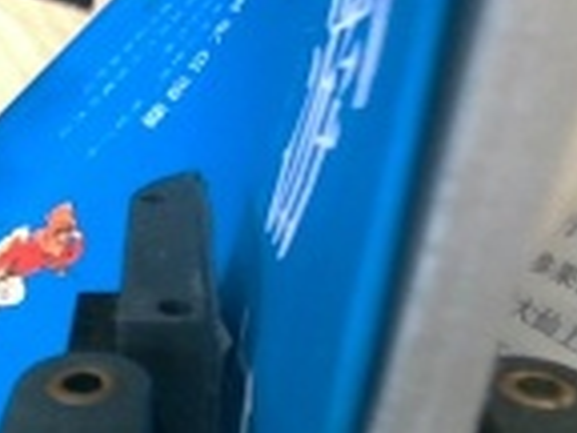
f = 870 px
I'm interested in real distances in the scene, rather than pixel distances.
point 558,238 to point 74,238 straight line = 12.7cm
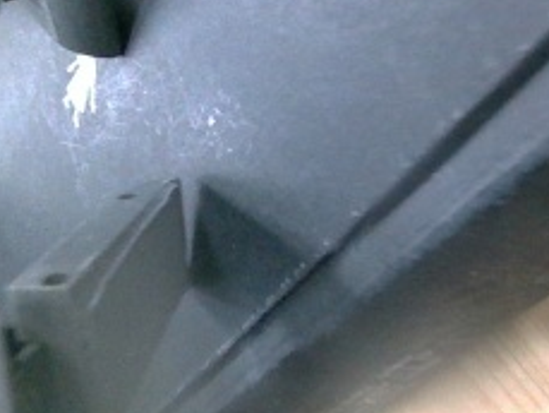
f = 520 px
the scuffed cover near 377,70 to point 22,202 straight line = 13.9cm
